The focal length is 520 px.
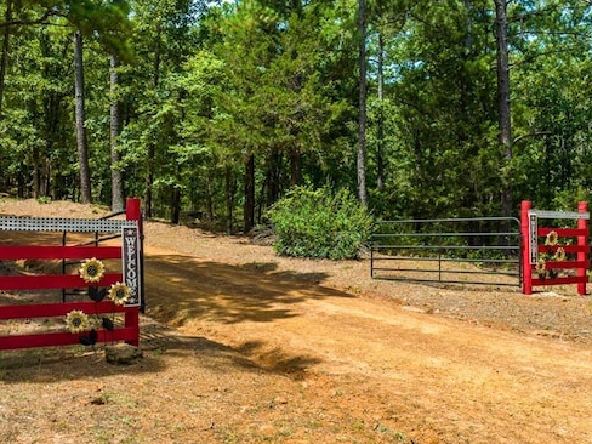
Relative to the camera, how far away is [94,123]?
1063 inches

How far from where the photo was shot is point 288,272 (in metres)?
13.7

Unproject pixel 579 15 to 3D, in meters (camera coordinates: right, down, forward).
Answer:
(11.85, -8.65, 21.30)

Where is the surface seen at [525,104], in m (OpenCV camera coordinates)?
(12.06, -6.14, 26.83)

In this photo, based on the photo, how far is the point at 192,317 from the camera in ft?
28.5

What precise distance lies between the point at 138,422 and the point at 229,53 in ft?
60.1

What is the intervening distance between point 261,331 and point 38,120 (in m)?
29.2

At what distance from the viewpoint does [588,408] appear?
4.66m

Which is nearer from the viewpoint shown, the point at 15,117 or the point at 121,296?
the point at 121,296

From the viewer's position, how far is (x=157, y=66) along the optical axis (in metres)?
25.5

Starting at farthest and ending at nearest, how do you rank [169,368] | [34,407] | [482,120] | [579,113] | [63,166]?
[63,166], [579,113], [482,120], [169,368], [34,407]

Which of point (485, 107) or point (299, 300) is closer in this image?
point (299, 300)

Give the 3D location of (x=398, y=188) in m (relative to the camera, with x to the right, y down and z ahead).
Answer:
(4.43, -1.44, 22.19)

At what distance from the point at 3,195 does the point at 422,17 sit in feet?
84.2

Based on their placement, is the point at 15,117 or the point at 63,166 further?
the point at 63,166

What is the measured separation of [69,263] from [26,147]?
19.9 metres

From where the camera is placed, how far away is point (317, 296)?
10.4 meters

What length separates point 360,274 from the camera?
1282 cm

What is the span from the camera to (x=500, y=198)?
68.5 ft

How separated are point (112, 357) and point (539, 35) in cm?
2399

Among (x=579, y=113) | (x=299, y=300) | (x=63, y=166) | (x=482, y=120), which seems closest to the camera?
(x=299, y=300)

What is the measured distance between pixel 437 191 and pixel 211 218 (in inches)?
703

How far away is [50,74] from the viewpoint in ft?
101
